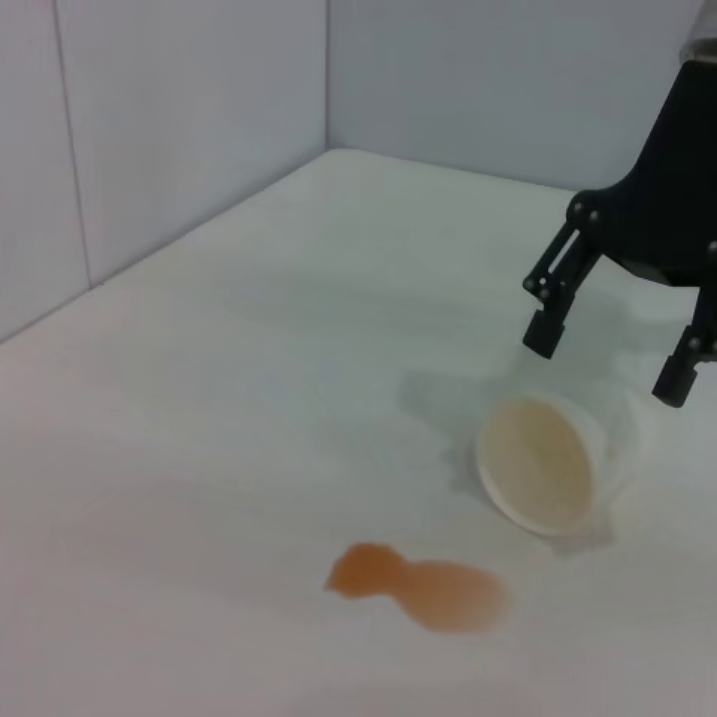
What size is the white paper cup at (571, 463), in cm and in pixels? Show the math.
Real size ~ 9.5 cm
Edge pixels: (477, 465), (637, 463)
Size in the image = sqrt((637 - 477)**2 + (465 - 463)**2) = 160 px
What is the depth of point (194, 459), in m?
0.48
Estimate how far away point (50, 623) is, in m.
0.38
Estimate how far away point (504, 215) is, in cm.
84.2
